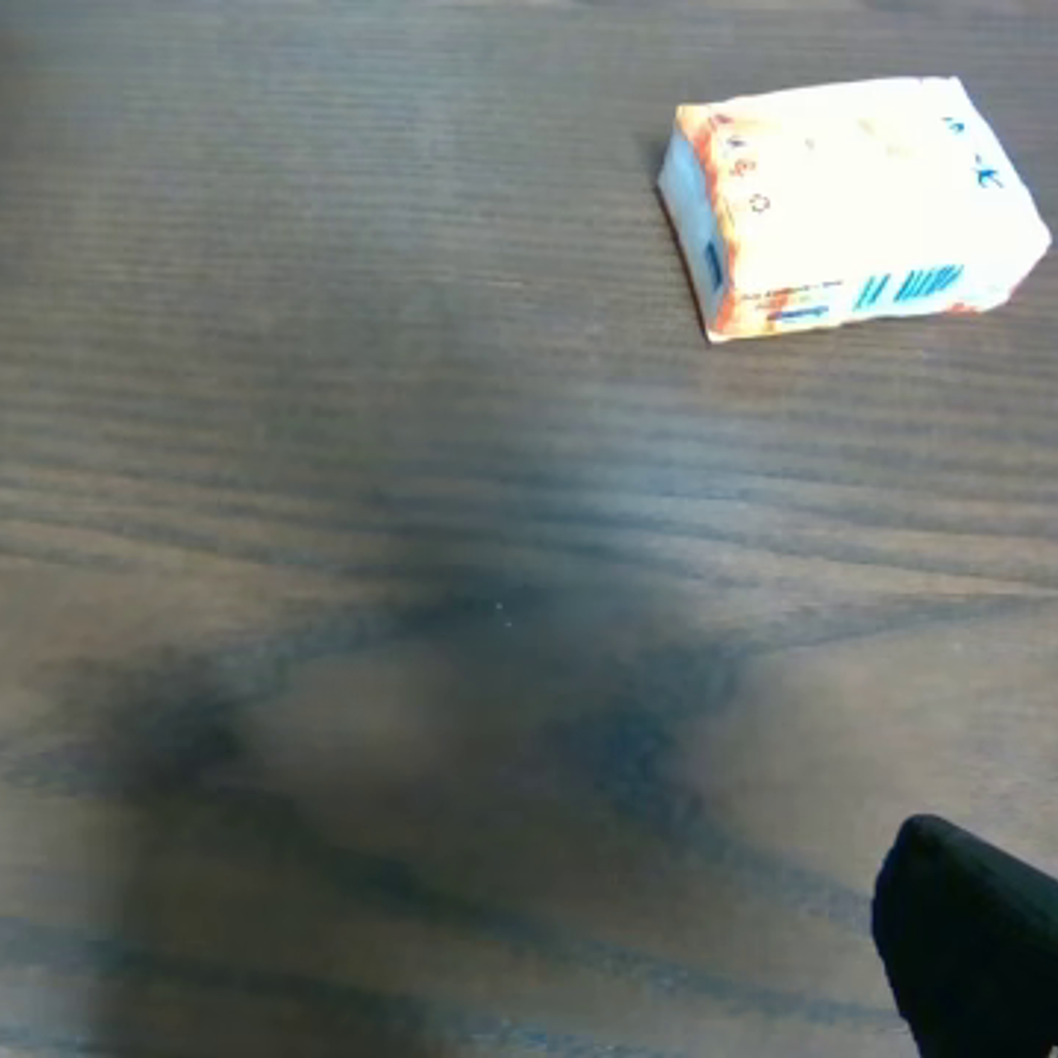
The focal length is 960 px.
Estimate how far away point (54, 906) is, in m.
0.177
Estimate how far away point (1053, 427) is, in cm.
21.7
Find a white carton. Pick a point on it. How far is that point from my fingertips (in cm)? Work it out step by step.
Where the fingertips would meet: at (402, 868), depth: about 9.5 cm
White carton: at (847, 195), depth: about 20.9 cm
Forward = object depth - fingertip depth = 20.9 - 9.5 = 11.4 cm
Right of the fingertips: about 9.7 cm
Down from the fingertips: about -10.8 cm
Distance = sqrt(forward^2 + right^2 + down^2) = sqrt(11.4^2 + 9.7^2 + (-10.8)^2) = 18.5 cm
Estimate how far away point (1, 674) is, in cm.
19.5
